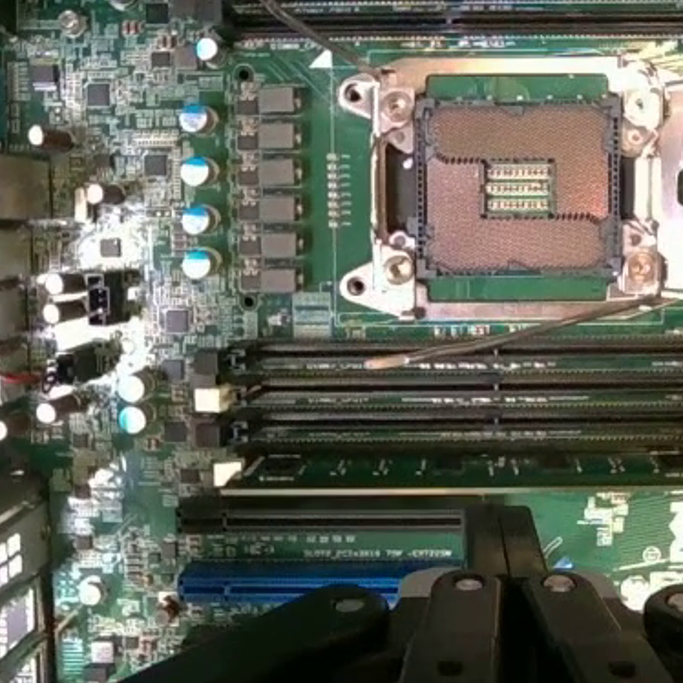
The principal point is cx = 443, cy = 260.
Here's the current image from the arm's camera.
xyz of the CPU socket relative to the camera, in meters, axes x right, y down, z forward. (0.021, -0.020, 0.210)
With axes x right, y down, z forward, give the vector in meters that goes from the camera to the ram. (0.011, 0.057, 0.200)
